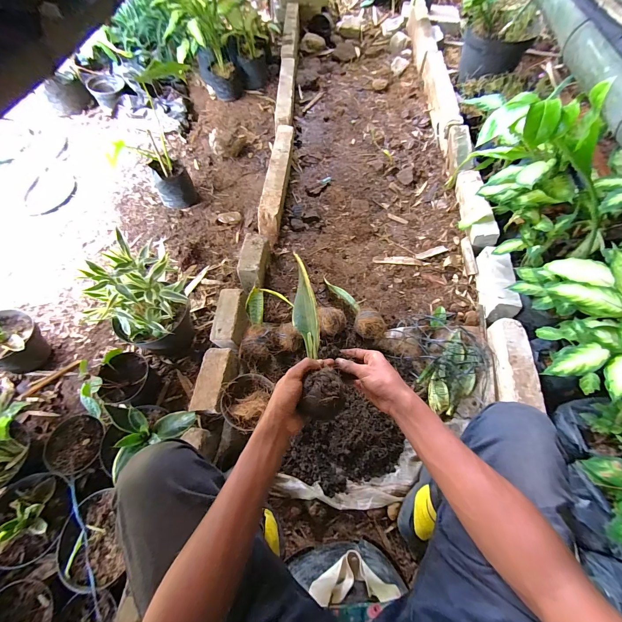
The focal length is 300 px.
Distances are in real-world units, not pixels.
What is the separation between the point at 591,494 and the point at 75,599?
118.1 cm

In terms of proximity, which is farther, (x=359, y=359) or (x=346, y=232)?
(x=346, y=232)

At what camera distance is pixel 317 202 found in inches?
55.22

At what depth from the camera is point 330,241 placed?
129.2cm

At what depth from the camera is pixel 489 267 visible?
105.5 cm

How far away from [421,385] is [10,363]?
1290 mm

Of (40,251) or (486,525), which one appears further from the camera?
(40,251)

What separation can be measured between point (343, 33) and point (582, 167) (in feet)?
7.478

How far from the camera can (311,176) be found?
1480 mm

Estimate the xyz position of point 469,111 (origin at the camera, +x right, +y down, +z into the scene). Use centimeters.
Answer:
(86.0, -108.0, 163.7)

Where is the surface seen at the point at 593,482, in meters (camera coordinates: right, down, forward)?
(0.647, 0.392, 0.691)

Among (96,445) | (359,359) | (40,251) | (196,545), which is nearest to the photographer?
(196,545)

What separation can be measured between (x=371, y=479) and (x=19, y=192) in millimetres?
1906

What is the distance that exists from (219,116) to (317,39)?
0.872m

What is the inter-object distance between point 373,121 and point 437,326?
1318 mm

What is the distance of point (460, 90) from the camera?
1724 mm

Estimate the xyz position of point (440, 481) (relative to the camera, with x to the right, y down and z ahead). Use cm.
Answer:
(17.2, 22.6, 40.1)

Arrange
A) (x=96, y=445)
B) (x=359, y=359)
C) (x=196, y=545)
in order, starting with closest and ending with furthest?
1. (x=196, y=545)
2. (x=359, y=359)
3. (x=96, y=445)

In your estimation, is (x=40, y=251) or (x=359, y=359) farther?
(x=40, y=251)

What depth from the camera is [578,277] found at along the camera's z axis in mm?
766

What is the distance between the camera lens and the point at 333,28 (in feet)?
7.040

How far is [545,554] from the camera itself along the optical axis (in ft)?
1.033

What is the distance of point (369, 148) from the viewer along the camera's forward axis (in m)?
1.597
